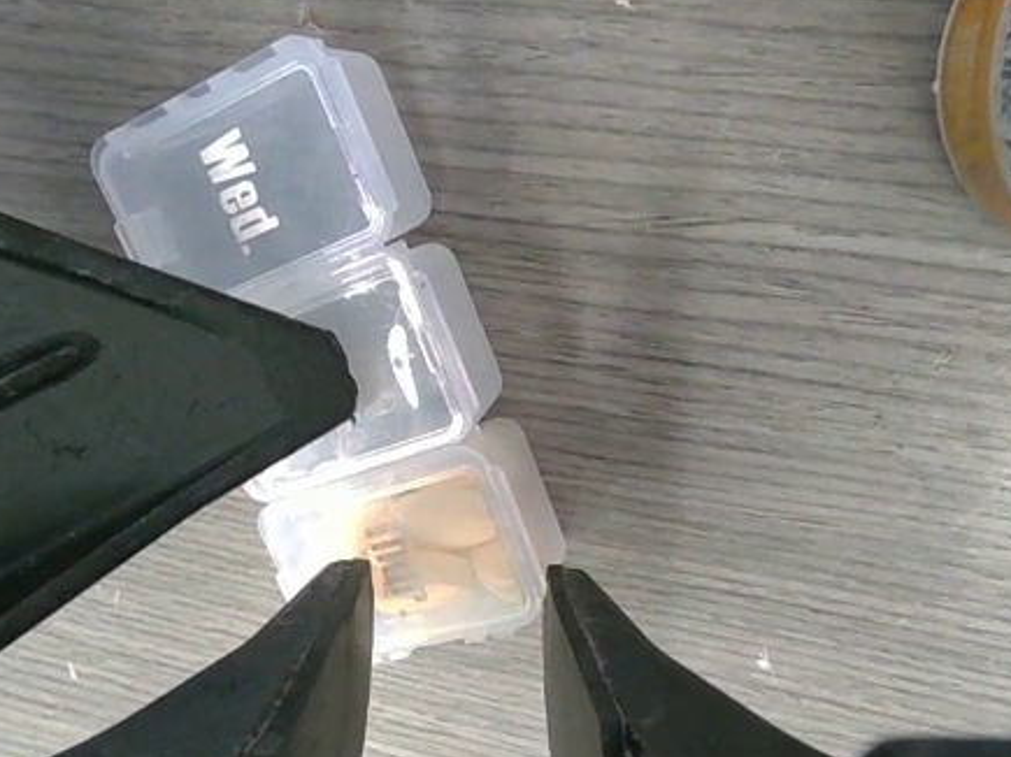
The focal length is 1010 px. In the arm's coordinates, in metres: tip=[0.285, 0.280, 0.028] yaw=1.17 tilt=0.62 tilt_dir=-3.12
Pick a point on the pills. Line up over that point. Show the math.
Pills: at (435, 546)
Going straight down, the gripper lands at: (450, 588)
Error right in the image ≈ -0.002 m
Error up in the image ≈ 0.007 m
Image right, in the arm's axes = (cos(yaw), sin(yaw)) = (cos(1.17), sin(1.17)) = (0.390, 0.921)
Image up, in the arm's axes = (-sin(yaw), cos(yaw)) = (-0.921, 0.390)
Move = error right · image right + error up · image up = -0.002 · (0.390, 0.921) + 0.007 · (-0.921, 0.390) = (-0.007, 0.001) m
New position = tip + move = (0.285, 0.280) + (-0.007, 0.001) = (0.278, 0.281) m
Distance to move = √((-0.007)² + 0.001²) = 0.007 m
Lined up already (within 0.02 m)? 0.007 < 0.02, so yes
